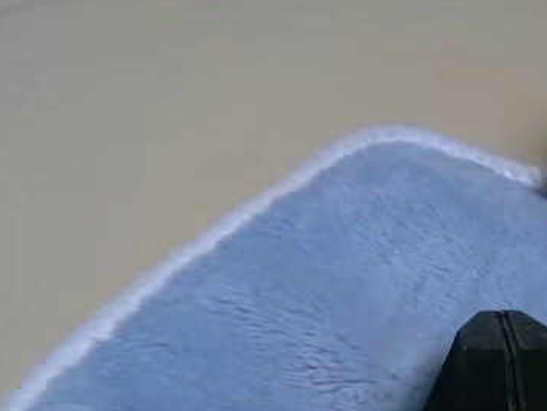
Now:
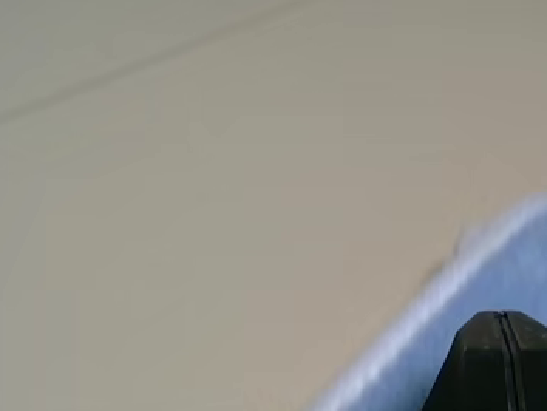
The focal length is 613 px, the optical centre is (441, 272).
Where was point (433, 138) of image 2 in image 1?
[304, 94]
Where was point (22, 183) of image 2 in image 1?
out of view
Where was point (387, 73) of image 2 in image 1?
[257, 31]
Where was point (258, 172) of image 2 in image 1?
[96, 135]
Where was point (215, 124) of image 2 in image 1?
[49, 87]
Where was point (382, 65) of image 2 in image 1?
[253, 23]
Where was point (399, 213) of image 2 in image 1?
[258, 172]
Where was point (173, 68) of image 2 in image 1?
[5, 30]
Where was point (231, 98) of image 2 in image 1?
[72, 59]
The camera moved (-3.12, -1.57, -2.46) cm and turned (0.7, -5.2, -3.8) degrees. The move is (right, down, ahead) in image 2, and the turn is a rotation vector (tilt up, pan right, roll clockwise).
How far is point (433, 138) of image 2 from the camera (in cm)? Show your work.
Match in image 1: (304, 94)
Lens distortion: small
With the camera's turn undone = (304, 94) rotated by (-0.7, 5.2, 3.8) degrees = (373, 98)
Parallax in x = 373 - 433 = -60 px
Pixels from centre = 373 - 441 = -68 px
Depth = (focal length * move right - pixels from centre * move ahead) / parallax = (613 * (-3.12) - (-68) * (-2.46)) / (-60) = (-1912.56 - 167.28) / (-60) = -2079.84 / (-60) = 34.7 cm
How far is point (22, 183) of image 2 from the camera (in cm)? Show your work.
Match in image 1: out of view, so can't triangulate
Estimated depth ≈ 27.7 cm
